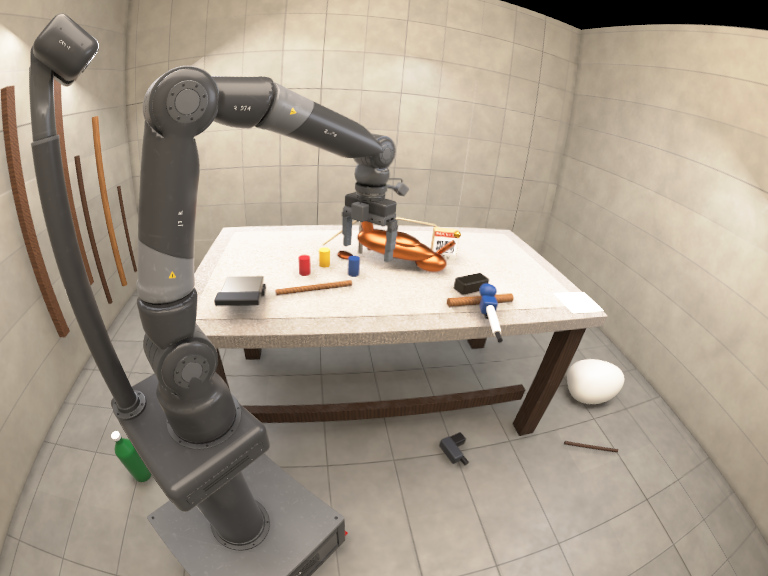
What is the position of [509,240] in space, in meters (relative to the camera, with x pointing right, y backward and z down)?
(0.675, -1.796, -0.256)

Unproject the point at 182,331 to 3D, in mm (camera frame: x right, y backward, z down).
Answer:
(-320, -491, 69)

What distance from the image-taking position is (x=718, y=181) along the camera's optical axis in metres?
1.33

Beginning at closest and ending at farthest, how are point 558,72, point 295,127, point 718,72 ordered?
point 295,127 → point 718,72 → point 558,72

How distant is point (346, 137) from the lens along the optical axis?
58.5cm

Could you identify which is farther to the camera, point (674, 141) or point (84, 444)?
point (674, 141)

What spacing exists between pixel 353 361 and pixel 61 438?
1.79 metres

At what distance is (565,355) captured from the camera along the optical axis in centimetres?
133.5

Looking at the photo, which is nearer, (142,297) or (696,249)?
(142,297)

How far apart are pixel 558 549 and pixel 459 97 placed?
116.45 inches

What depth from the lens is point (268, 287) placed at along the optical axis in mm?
1190

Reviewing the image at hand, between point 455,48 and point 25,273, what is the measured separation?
3185 mm

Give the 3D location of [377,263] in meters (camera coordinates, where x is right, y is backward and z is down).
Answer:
(-0.026, -1.417, -0.099)

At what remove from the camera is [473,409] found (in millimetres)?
1766

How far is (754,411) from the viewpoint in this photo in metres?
1.07

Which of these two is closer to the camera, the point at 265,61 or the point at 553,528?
the point at 553,528

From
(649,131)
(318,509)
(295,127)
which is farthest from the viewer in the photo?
(649,131)

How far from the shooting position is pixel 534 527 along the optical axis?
1.16 metres

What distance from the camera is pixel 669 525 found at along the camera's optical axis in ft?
3.36

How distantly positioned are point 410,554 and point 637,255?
237.2cm

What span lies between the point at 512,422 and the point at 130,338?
8.072ft

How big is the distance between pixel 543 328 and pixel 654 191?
169.3 centimetres

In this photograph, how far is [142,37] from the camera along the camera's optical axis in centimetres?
173.0
